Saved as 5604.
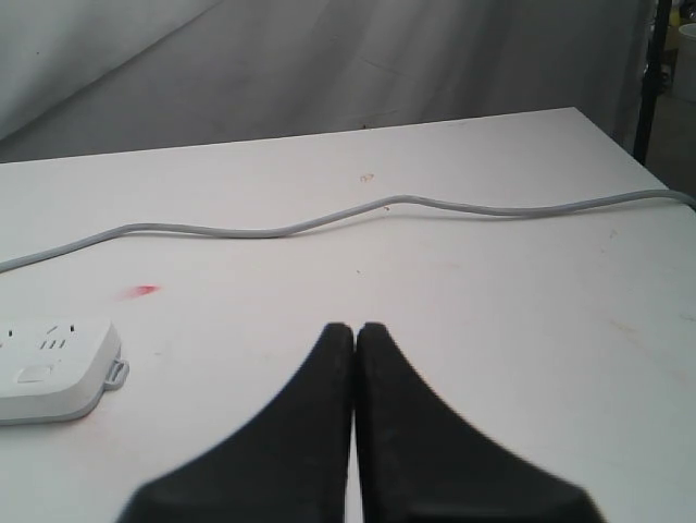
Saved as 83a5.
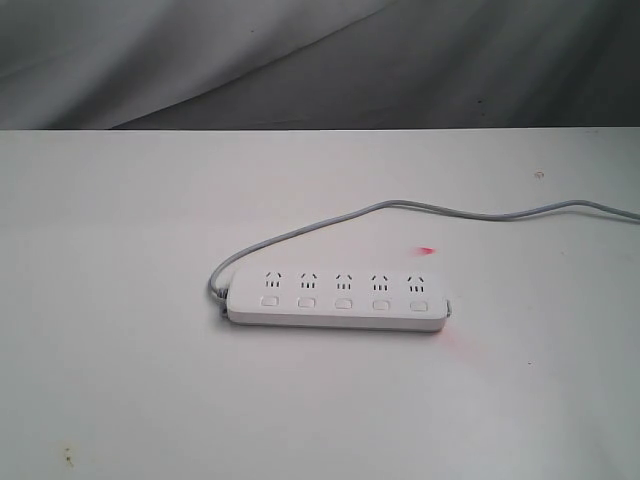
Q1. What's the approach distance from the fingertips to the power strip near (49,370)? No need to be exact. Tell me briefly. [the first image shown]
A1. That'd be 7 in.

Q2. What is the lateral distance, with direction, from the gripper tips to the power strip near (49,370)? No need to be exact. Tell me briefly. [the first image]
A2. Probably 7 in to the left.

